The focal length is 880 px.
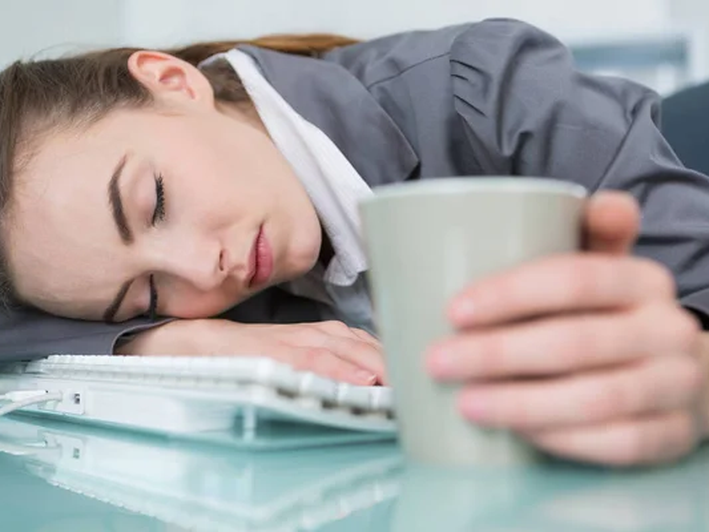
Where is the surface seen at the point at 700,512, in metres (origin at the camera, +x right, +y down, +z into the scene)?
(0.13, 0.09, 0.32)

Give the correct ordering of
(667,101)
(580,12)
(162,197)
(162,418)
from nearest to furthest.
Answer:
(162,418)
(162,197)
(667,101)
(580,12)

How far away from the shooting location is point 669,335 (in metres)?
0.36

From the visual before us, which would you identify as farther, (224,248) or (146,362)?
(224,248)

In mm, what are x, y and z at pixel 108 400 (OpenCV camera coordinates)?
(-169, 93, 607)

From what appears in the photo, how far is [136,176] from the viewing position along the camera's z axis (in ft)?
2.57

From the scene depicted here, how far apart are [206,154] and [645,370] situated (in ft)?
1.89

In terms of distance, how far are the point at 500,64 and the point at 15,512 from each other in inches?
23.1

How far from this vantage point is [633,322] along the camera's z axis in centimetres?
35

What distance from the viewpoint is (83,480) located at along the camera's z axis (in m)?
0.45

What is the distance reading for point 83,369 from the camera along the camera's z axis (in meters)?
0.68

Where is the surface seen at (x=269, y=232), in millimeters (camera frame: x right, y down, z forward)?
(-82, -33, 851)

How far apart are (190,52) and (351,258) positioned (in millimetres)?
389

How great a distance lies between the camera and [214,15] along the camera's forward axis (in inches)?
86.4

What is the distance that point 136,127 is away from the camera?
84 cm

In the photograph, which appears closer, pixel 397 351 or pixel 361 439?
pixel 397 351

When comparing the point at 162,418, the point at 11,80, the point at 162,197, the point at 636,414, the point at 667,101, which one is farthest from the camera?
the point at 667,101

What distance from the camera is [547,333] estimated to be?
1.11 ft

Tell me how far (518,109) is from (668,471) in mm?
468

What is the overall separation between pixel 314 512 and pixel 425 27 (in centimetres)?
189

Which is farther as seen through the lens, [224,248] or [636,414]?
[224,248]

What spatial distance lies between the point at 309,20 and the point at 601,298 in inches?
77.0

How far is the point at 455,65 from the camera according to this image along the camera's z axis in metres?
0.85
